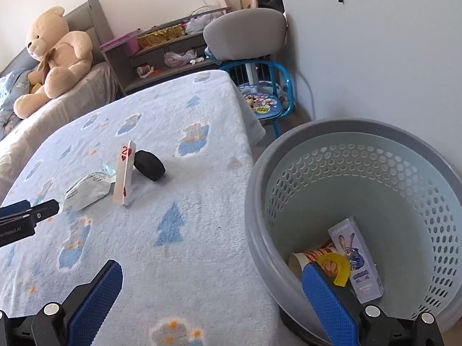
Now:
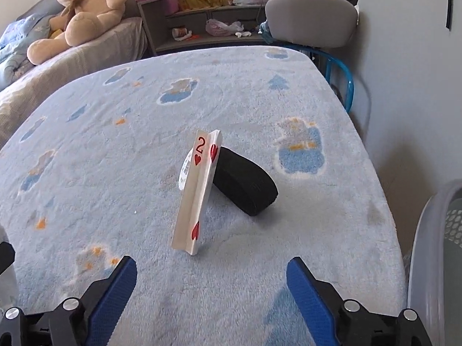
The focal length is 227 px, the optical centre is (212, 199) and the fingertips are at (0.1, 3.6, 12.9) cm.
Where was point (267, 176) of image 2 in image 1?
[157, 158]
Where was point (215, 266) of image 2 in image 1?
[136, 209]
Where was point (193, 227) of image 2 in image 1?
[123, 190]
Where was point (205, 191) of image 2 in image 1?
[127, 172]
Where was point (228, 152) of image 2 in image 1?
[140, 152]
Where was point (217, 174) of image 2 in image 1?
[135, 164]
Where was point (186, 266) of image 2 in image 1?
[122, 212]
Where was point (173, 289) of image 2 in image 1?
[116, 224]
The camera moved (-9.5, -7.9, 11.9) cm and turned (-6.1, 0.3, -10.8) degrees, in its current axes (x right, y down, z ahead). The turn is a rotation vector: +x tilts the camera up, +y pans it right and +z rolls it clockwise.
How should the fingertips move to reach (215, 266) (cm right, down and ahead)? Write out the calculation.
Match in image 1: (136, 209)
Lens distortion: small
Corrected for the turn = (136, 209) rotated by (6.1, -0.3, 10.8) degrees = (136, 170)
Disparity in y = 170 - 266 = -96 px
Pixels from centre = 170 - 199 = -29 px
Depth = (focal length * move down - pixels from centre * move ahead) / disparity = (227 * (-7.9) - (-29) * 11.9) / (-96) = (-1793.3 - (-345.1)) / (-96) = -1448.2 / (-96) = 15.1 cm
Right of the camera ≈ 0.2 cm
Down from the camera ≈ 4.6 cm
From the fingertips = (right, down, depth) - fingertips = (0.2, 4.6, 15.1) - (0.1, 3.6, 12.9) = (0.1, 1.0, 2.2) cm
Between the fingers? no
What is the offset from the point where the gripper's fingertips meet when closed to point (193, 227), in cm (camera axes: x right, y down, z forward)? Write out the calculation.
Match in image 1: (123, 190)
Lens distortion: small
Corrected for the turn = (123, 190) rotated by (6.1, -0.3, 10.8) degrees = (126, 149)
Disparity in y = 149 - 227 = -78 px
Pixels from centre = 149 - 199 = -50 px
Depth = (focal length * move down - pixels from centre * move ahead) / disparity = (227 * (-7.9) - (-50) * 11.9) / (-78) = (-1793.3 - (-595)) / (-78) = -1198.3 / (-78) = 15.4 cm
Right of the camera = (x - centre x) * depth / focal length = (193 - 212) * 15.4 / 227 = -1.3 cm
Down from the camera = (y - centre y) * depth / focal length = (227 - 199) * 15.4 / 227 = 1.9 cm
From the fingertips = (right, down, depth) - fingertips = (-1.3, 1.9, 15.4) - (0.1, 3.6, 12.9) = (-1.4, -1.7, 2.5) cm
Between the fingers? no
